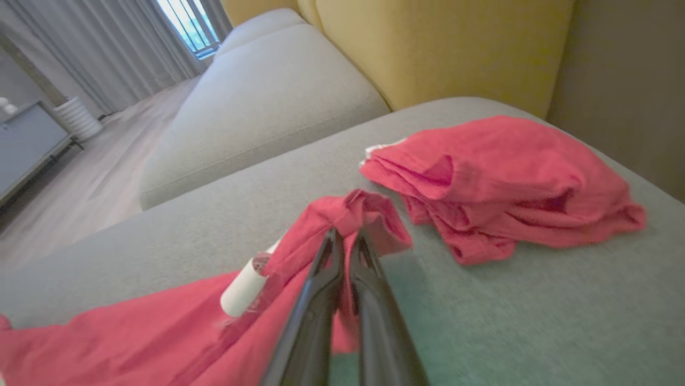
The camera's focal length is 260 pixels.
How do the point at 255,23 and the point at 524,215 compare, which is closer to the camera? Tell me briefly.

Should be the point at 524,215.

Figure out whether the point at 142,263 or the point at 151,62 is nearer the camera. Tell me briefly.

Should be the point at 142,263.

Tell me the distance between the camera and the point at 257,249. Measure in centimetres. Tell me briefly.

It's about 23.2 cm away.

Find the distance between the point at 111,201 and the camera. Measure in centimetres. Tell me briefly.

Around 134.3 cm.

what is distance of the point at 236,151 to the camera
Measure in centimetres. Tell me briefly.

It's 49.2 cm away.

